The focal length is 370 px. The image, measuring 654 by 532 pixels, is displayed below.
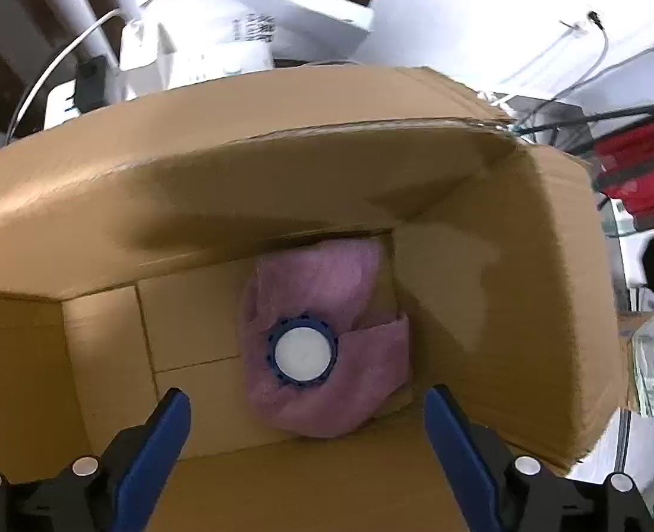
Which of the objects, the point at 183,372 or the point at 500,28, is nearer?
the point at 183,372

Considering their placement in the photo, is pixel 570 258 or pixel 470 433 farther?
pixel 570 258

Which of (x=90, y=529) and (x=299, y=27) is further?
(x=299, y=27)

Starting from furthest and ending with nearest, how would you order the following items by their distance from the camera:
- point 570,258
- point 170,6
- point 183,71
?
point 183,71, point 170,6, point 570,258

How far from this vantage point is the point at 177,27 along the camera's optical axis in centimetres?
25.7

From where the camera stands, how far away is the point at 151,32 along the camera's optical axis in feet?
0.755

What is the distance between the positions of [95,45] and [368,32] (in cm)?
24.7

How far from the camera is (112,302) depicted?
0.250 meters

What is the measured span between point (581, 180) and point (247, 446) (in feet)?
0.993

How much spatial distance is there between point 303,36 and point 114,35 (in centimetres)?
18.0

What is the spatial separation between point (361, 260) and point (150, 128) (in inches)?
7.36

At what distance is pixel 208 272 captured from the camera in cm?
26.9

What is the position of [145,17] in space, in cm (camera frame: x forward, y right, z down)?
(23.4, -15.0, -22.0)

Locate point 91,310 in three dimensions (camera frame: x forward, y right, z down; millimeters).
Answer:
(245, -186, 32)

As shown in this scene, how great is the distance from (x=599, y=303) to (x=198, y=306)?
26.7 centimetres

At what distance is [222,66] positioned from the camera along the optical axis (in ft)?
0.959

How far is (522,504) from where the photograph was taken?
0.057m

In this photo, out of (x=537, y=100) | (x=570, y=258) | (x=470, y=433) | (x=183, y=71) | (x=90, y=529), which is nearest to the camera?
(x=90, y=529)

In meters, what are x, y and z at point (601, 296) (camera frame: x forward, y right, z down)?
(0.155, 0.147, 0.012)

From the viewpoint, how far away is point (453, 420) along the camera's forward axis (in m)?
0.088

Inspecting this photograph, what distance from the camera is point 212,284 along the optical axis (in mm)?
268

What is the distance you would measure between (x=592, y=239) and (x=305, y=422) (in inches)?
8.94

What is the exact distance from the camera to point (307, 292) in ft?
0.865
